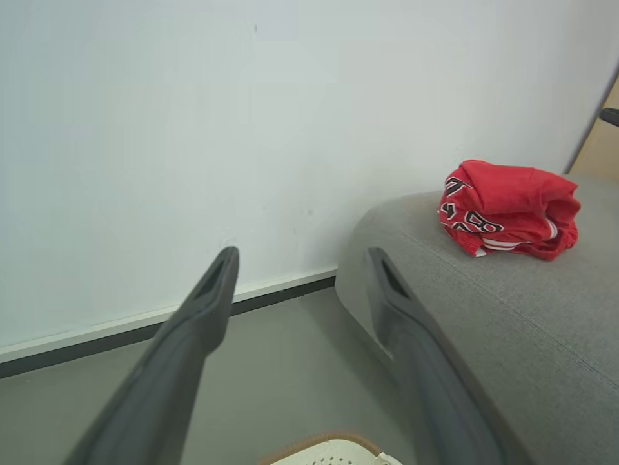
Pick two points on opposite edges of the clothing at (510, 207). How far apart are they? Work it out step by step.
Actual size ≈ 12.2 cm
Opposite edges: (504, 250), (516, 166)
Size in the image = √((516 - 504)² + (250 - 166)²) = 85 px
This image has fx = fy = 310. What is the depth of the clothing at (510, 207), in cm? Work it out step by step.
Depth = focal length · actual size / size in the image = 310 · 12.2 / 85 = 44.5 cm
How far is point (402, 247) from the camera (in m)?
0.54
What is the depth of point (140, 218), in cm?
53.3
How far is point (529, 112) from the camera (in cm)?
91.3
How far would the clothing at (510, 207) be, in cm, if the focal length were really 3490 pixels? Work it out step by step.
Depth = focal length · actual size / size in the image = 3490 · 12.2 / 85 = 500.9 cm
